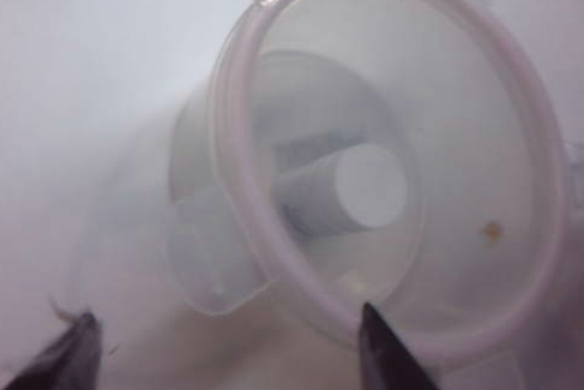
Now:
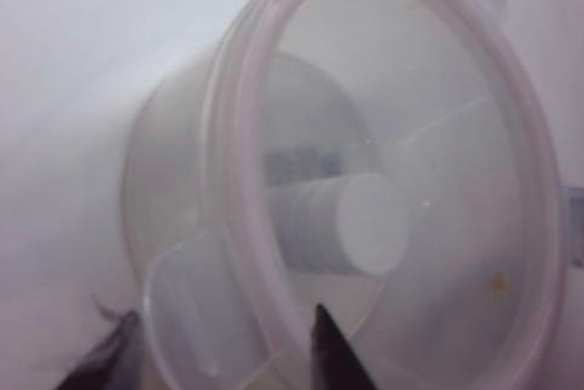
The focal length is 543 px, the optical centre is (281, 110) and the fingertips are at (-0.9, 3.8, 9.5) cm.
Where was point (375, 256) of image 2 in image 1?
[377, 212]
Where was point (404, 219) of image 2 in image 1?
[401, 181]
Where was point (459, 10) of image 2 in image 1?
out of view
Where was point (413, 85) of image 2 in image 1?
[421, 68]
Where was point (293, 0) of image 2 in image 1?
[274, 9]
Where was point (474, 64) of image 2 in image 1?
[469, 41]
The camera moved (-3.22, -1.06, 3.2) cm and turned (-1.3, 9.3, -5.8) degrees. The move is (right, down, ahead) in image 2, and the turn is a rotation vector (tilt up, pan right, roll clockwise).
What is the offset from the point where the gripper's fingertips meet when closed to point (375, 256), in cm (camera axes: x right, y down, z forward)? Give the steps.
In image 1: (377, 212)
Lens distortion: small
With the camera's turn undone = (377, 212) rotated by (1.3, -9.3, 5.8) degrees = (278, 203)
Disparity in x = 278 - 375 = -97 px
Pixels from centre = 278 - 281 = -3 px
Depth = (focal length * move right - pixels from centre * move ahead) / disparity = (543 * (-3.22) - (-3) * 3.2) / (-97) = (-1748.46 - (-9.6)) / (-97) = -1738.86 / (-97) = 17.9 cm
Right of the camera = (x - centre x) * depth / focal length = (375 - 281) * 17.9 / 543 = 3.1 cm
Down from the camera = (y - centre y) * depth / focal length = (256 - 110) * 17.9 / 543 = 4.8 cm
Offset = (right, down, depth) - fingertips = (3.1, 4.8, 17.9) - (-0.9, 3.8, 9.5) = (4.0, 1.0, 8.4) cm
Would the fingertips close on that exact spot? no
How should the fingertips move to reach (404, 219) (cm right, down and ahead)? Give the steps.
In image 1: (401, 181)
Lens distortion: small
With the camera's turn undone = (401, 181) rotated by (1.3, -9.3, 5.8) degrees = (304, 174)
Disparity in x = 304 - 404 = -100 px
Pixels from centre = 304 - 281 = 23 px
Depth = (focal length * move right - pixels from centre * move ahead) / disparity = (543 * (-3.22) - 23 * 3.2) / (-100) = (-1748.46 - 73.6) / (-100) = -1822.06 / (-100) = 18.2 cm
Right of the camera = (x - centre x) * depth / focal length = (404 - 281) * 18.2 / 543 = 4.1 cm
Down from the camera = (y - centre y) * depth / focal length = (219 - 110) * 18.2 / 543 = 3.7 cm
Offset = (right, down, depth) - fingertips = (4.1, 3.7, 18.2) - (-0.9, 3.8, 9.5) = (5.0, -0.1, 8.7) cm
Would the fingertips close on that exact spot? no
